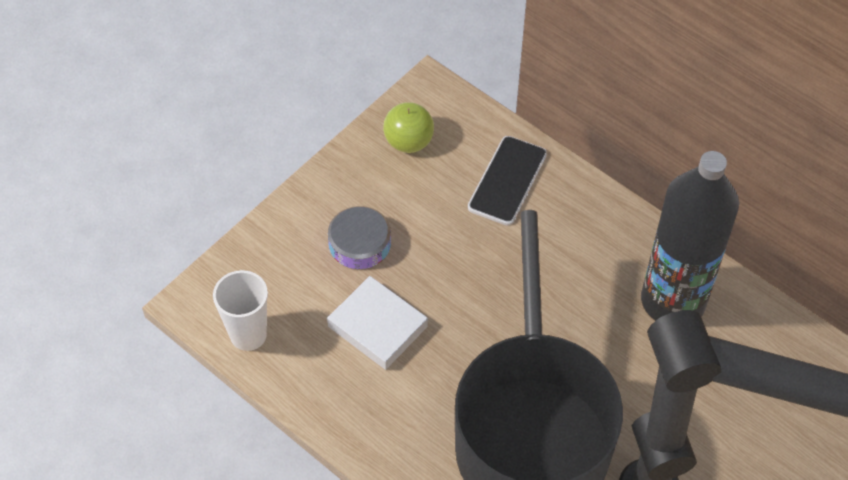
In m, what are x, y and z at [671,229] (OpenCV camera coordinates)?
(0.298, -0.013, 1.751)

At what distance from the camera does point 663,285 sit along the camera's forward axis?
184.6 centimetres

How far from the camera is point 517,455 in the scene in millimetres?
1810

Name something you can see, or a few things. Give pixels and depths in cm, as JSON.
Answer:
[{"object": "phone", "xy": [507, 180], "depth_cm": 203.3}, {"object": "bottle", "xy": [690, 239], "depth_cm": 174.0}]

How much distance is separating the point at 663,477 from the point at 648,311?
31.7cm

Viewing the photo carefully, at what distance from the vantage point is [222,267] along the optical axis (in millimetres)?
1963

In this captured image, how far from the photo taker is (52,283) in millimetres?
2703

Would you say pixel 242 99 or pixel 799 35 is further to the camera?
pixel 242 99

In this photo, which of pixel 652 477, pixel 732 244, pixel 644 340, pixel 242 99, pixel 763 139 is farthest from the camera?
pixel 242 99

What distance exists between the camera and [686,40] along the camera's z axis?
2.156 m

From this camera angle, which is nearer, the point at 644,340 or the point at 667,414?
the point at 667,414

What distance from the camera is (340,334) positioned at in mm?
1902

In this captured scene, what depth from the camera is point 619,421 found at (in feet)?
5.647

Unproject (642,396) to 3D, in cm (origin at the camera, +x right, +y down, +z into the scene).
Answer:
(28.0, 20.0, 185.9)

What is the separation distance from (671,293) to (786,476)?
0.267 m

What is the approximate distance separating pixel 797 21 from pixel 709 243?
410 mm

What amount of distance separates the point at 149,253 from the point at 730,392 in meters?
1.276

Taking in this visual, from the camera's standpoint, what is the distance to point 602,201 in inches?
79.68
